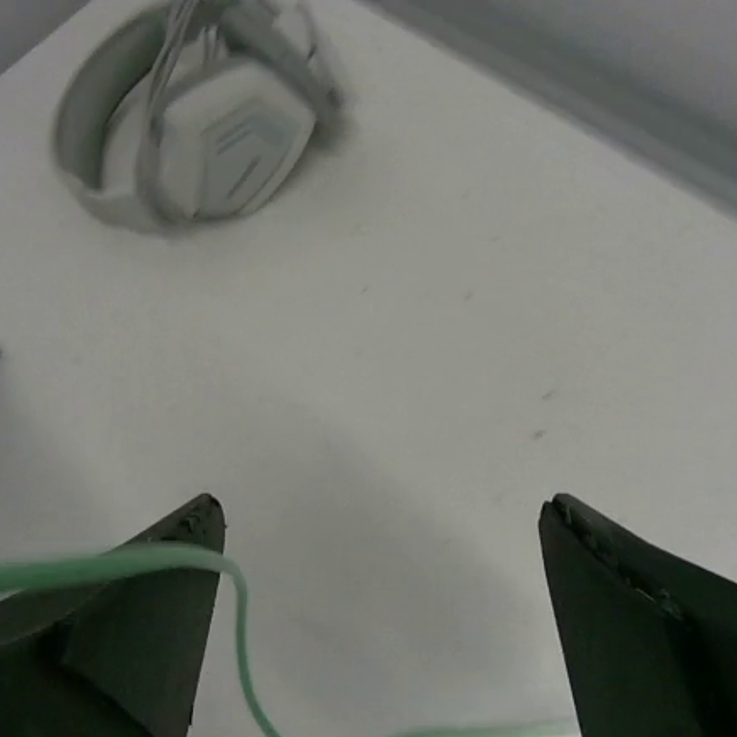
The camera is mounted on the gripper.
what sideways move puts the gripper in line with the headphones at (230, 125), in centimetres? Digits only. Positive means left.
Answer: 9.5
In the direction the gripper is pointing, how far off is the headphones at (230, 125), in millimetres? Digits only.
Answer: 328
